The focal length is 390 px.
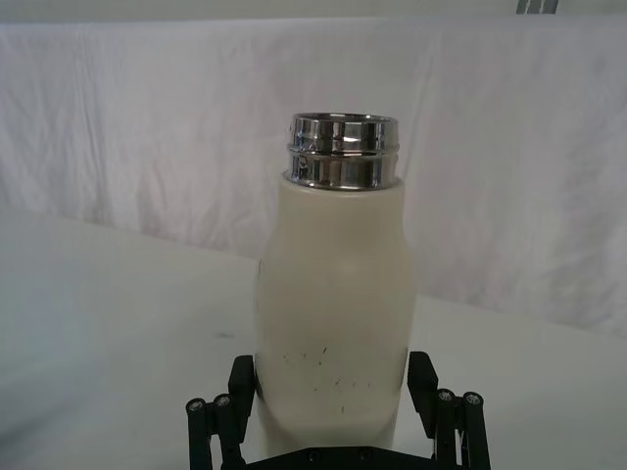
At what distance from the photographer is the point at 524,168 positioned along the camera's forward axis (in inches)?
17.19

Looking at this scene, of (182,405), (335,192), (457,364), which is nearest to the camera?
(335,192)

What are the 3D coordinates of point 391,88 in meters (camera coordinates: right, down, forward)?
(0.088, -0.180, 0.454)

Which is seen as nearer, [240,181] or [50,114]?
[240,181]

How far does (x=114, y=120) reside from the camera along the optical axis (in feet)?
2.067

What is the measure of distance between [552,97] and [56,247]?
667 millimetres

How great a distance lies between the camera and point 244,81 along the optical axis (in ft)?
1.713

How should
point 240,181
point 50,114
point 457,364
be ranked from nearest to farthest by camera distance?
point 457,364, point 240,181, point 50,114

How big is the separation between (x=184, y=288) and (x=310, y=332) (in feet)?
1.185

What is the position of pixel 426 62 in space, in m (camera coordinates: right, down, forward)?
(0.124, -0.202, 0.432)

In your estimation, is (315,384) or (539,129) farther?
(539,129)

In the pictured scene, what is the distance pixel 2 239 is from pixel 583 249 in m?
0.797

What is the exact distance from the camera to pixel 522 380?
0.335m

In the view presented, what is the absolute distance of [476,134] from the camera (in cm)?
44.1

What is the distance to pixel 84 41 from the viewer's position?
23.64 inches

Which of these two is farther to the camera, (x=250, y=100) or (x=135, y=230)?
(x=135, y=230)

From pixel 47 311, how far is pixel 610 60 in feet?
2.076

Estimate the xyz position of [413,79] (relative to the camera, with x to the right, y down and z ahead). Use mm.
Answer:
(112, -186, 442)

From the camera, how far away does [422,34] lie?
425 mm

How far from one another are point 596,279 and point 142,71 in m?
0.678

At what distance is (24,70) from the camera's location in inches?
26.07

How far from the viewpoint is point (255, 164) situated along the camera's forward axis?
56.0 cm

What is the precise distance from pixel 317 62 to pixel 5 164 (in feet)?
2.266
